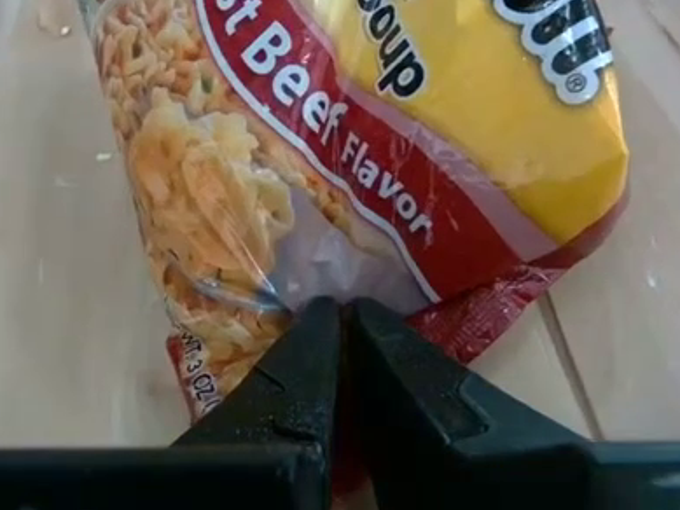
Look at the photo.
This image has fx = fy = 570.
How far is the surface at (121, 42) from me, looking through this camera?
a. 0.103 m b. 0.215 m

a

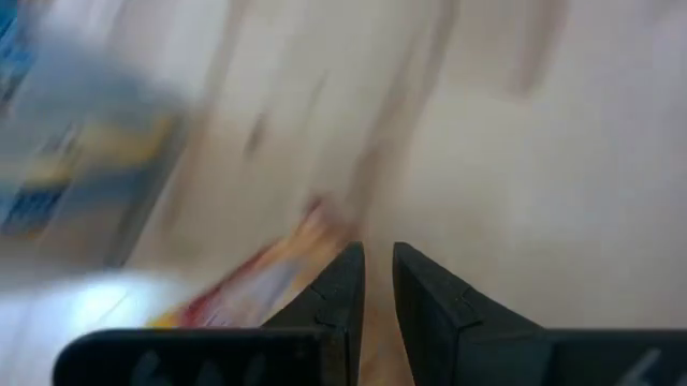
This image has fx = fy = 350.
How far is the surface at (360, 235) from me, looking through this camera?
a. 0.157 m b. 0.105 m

a

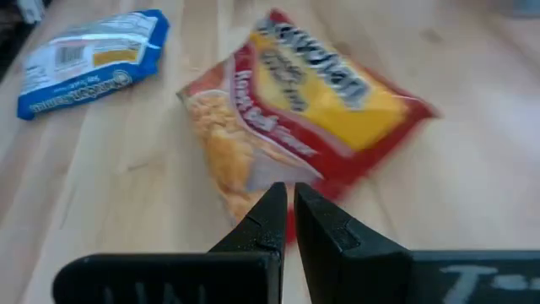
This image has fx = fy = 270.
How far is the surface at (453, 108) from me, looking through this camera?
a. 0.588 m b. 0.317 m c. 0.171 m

c

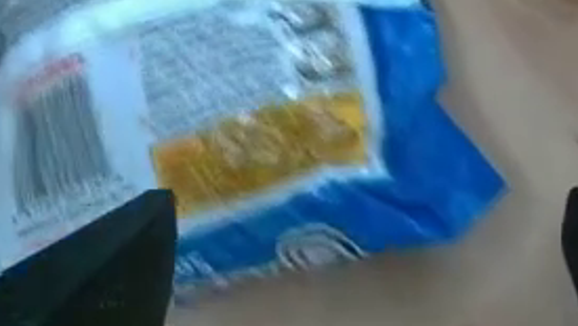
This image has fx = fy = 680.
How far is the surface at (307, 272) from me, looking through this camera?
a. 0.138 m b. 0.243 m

a

